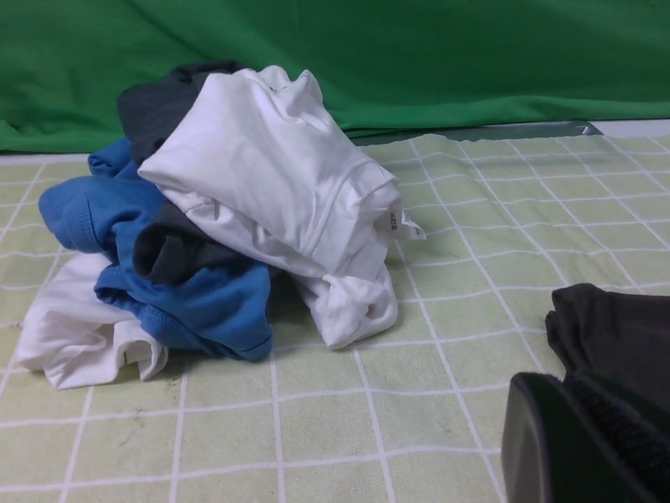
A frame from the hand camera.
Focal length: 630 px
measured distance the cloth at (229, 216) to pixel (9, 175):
0.304 m
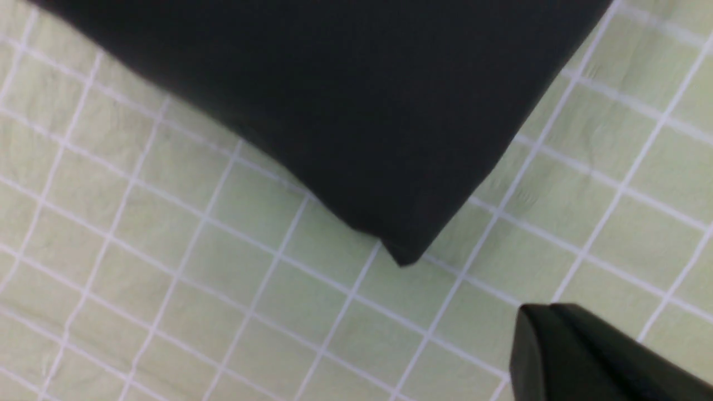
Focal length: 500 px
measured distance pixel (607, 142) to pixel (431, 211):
0.094 m
